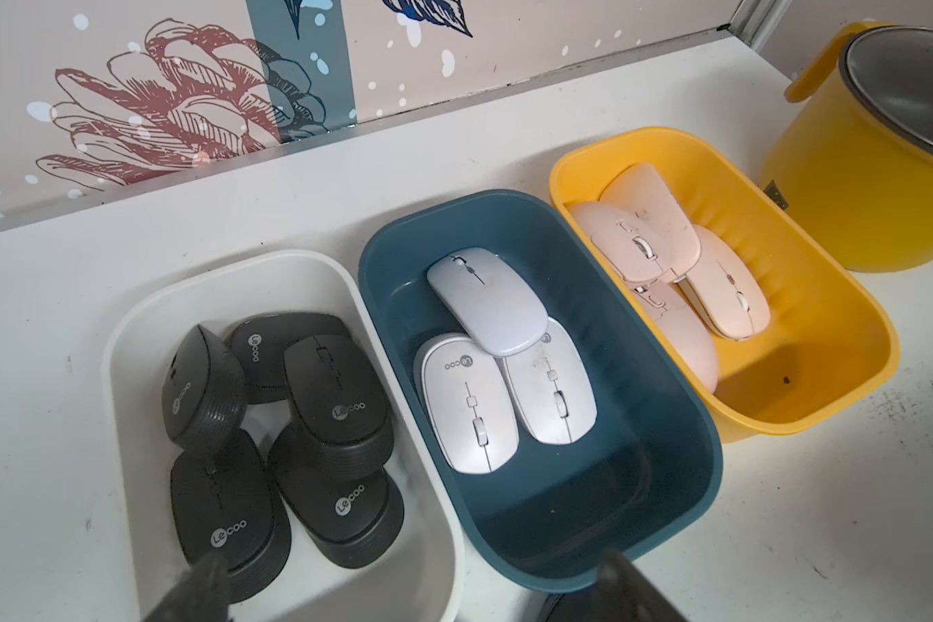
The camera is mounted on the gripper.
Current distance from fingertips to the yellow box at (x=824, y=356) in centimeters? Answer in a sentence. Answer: It's 41 centimetres.
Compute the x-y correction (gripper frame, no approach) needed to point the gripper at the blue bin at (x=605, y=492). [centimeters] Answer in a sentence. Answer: The in-plane displacement from the gripper axis to the blue bin at (x=605, y=492) amounts to 13 centimetres right and 16 centimetres down.
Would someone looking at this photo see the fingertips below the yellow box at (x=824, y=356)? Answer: Yes.
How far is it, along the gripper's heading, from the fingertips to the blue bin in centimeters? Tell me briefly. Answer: Roughly 16 centimetres.
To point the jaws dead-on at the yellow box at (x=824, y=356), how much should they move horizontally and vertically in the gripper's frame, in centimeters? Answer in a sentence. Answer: Move the gripper 32 centimetres right and 10 centimetres down.
